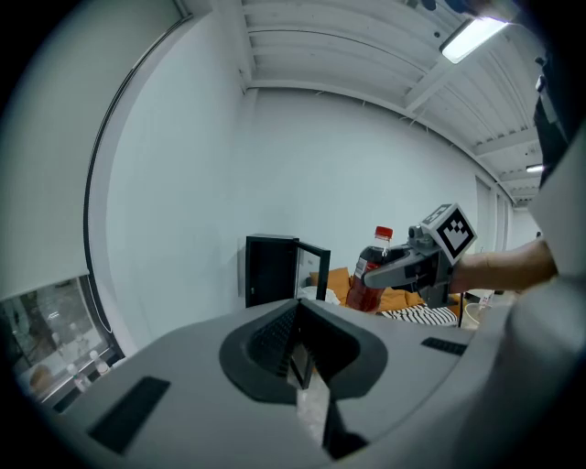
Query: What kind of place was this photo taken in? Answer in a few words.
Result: An indoor room with white walls
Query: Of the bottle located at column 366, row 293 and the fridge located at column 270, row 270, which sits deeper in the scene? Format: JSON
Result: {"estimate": "fridge"}
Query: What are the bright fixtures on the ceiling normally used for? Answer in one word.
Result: Lighting
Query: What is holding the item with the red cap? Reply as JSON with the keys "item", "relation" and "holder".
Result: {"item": "bottle with a red cap", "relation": "held in", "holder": "gripper with a black-and-white marker"}
